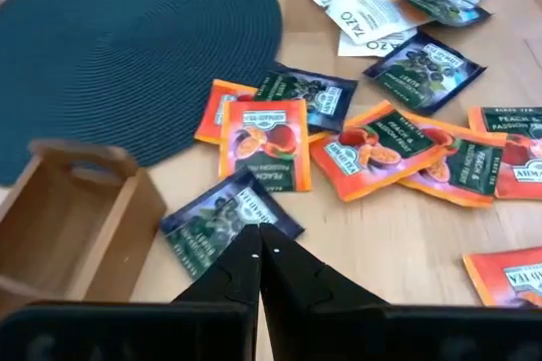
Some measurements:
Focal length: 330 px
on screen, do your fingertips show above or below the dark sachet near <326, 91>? Below
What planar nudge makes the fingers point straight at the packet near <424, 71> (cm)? 15.1 centimeters right and 5.2 centimeters up
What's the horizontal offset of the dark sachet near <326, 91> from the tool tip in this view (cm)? 7.0 centimeters right
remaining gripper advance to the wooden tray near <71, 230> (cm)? 10.5 centimeters
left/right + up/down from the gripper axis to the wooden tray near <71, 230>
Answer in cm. 12.0 centimeters left and 5.2 centimeters down
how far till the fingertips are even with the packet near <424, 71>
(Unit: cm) 18.5 centimeters
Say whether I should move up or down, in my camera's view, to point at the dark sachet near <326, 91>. Up
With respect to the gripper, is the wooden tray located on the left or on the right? Left
